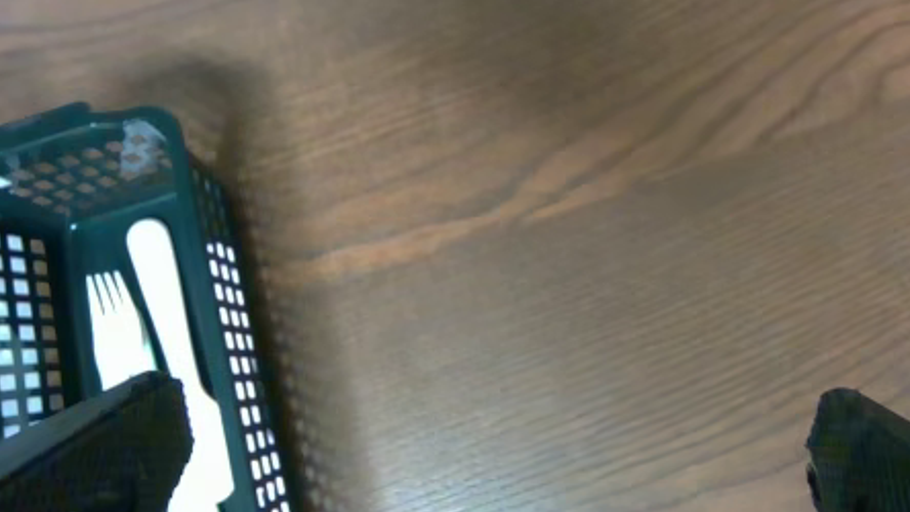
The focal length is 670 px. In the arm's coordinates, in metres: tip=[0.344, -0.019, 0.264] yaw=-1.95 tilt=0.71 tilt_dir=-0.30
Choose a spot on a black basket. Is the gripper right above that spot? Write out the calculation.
Black basket: pixel (29, 209)
Going straight down, the gripper lands at: (528, 392)
Error right in the image ≈ -0.267 m
Error up in the image ≈ 0.091 m
Image right, in the arm's axes = (cos(yaw), sin(yaw)) = (cos(-1.95), sin(-1.95)) = (-0.370, -0.929)
Image up, in the arm's axes = (-sin(yaw), cos(yaw)) = (0.929, -0.370)
Move = error right × image right + error up × image up = -0.267 × (-0.370, -0.929) + 0.091 × (0.929, -0.370) = (0.183, 0.214) m
Target = tip + move = (0.344, -0.019) + (0.183, 0.214) = (0.527, 0.195) m
Distance to move = √(0.183² + 0.214²) = 0.282 m
Lined up (within 0.02 m)? 0.282 ≥ 0.02, so no
